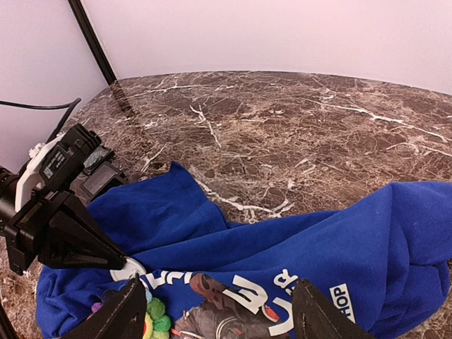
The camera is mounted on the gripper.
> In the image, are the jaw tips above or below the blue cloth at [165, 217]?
below
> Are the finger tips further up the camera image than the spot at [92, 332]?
yes
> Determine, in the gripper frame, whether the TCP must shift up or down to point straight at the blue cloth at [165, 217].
down
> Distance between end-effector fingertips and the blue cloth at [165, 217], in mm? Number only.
201
